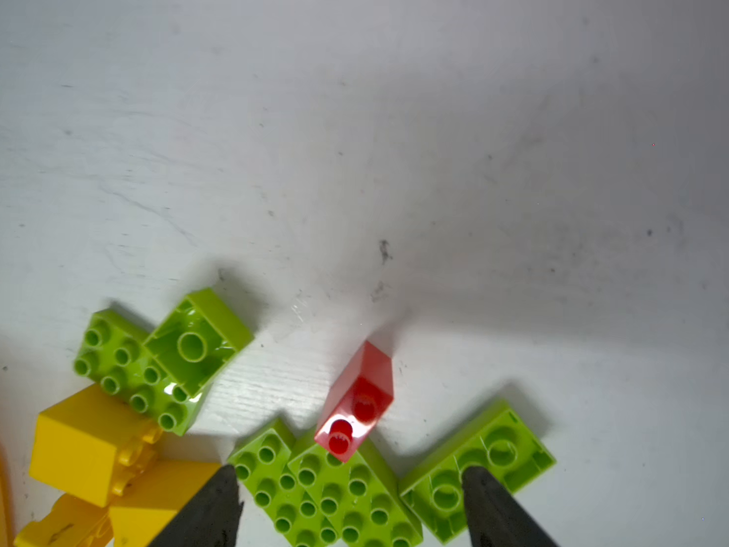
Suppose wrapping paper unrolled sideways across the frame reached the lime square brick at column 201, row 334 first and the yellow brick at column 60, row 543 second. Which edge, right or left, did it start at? right
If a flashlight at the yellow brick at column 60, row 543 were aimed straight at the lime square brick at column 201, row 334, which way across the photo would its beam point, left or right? right
